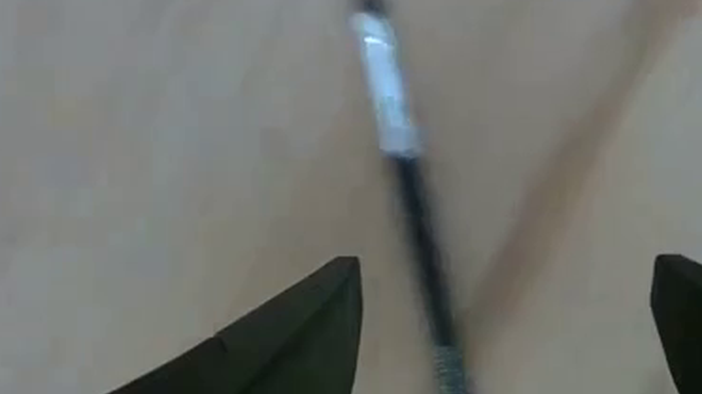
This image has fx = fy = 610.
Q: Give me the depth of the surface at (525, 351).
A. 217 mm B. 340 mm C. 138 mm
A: C
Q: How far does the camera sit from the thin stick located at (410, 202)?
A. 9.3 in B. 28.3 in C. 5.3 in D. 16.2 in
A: C
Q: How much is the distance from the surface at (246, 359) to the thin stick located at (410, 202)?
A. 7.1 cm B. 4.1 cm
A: A
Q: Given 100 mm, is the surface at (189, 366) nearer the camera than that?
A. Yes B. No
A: A
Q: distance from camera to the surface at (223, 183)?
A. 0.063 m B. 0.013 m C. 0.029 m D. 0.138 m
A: D
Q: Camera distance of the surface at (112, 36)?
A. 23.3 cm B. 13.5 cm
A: B
